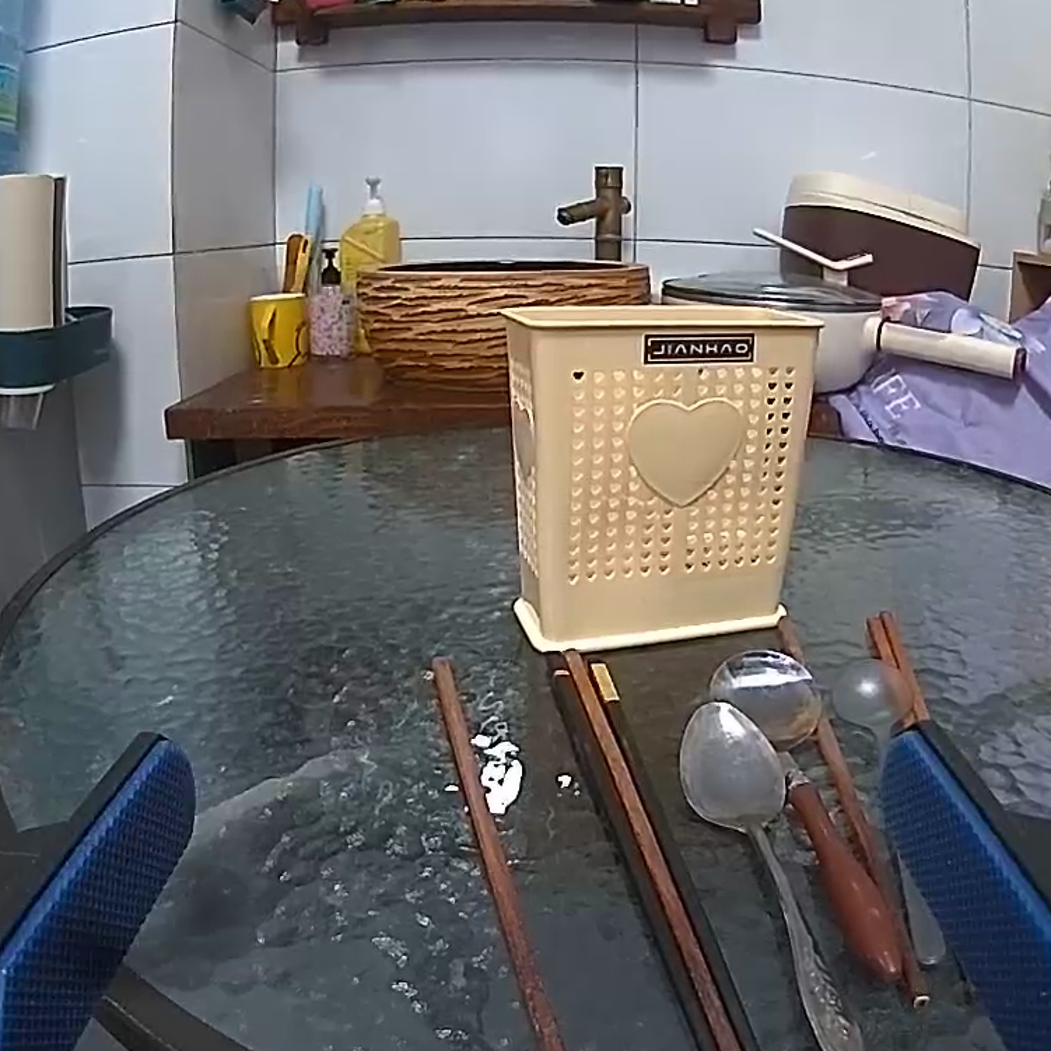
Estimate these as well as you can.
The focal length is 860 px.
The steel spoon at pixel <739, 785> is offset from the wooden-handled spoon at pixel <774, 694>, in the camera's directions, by 2.4 cm left, 2.1 cm down and 4.7 cm back.
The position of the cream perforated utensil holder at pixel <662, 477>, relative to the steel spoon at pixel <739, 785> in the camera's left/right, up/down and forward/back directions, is 1.4 cm left, 10.9 cm up and 10.6 cm forward.
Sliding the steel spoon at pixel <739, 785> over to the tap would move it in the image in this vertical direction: up.
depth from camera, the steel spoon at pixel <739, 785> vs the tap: closer
